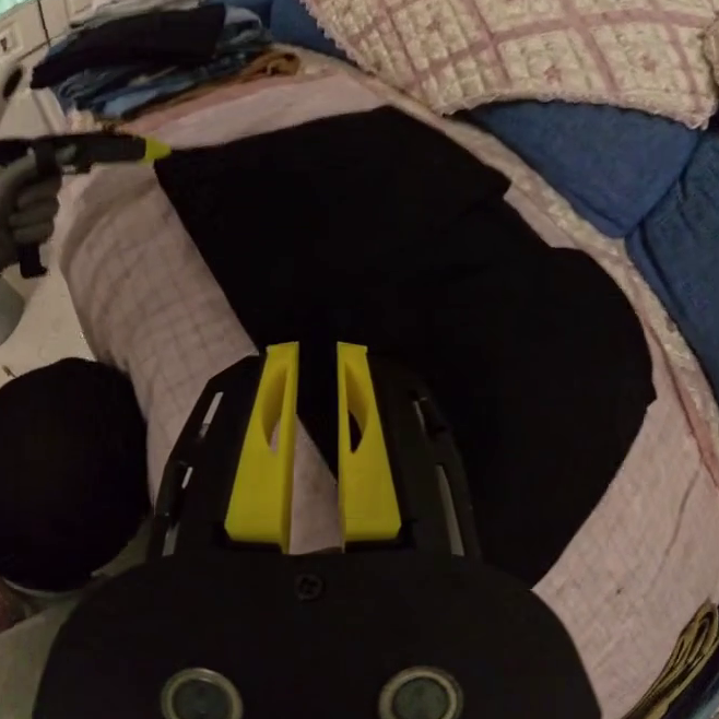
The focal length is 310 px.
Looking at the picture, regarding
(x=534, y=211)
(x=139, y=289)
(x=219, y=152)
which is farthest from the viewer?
(x=534, y=211)

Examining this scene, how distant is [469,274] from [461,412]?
0.458 ft

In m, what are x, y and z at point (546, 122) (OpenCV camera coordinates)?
(0.309, -0.368, 0.350)

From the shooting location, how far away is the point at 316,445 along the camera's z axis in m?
0.218

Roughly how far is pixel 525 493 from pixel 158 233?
44.1cm

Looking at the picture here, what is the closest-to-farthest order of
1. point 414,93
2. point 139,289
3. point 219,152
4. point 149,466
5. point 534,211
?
point 149,466
point 139,289
point 219,152
point 534,211
point 414,93

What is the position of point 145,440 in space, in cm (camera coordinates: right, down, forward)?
(-17.8, 7.0, 21.4)

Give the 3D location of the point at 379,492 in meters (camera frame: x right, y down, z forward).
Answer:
(0.005, 0.031, 0.069)

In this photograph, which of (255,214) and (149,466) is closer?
(149,466)

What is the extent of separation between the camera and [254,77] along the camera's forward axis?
46.6 centimetres

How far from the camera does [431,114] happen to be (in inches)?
18.53

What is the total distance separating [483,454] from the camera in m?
0.229

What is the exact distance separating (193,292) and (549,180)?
0.574 meters

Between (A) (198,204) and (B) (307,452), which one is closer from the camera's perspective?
(B) (307,452)

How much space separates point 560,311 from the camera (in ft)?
0.967

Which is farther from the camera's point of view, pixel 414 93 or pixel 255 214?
pixel 414 93

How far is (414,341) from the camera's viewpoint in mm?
256

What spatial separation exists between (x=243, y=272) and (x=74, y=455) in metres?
0.211

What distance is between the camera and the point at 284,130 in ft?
1.164

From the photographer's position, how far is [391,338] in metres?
0.254

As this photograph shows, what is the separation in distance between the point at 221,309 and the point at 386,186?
234 mm

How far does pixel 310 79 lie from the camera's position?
0.478 m

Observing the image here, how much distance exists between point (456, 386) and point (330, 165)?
0.294m
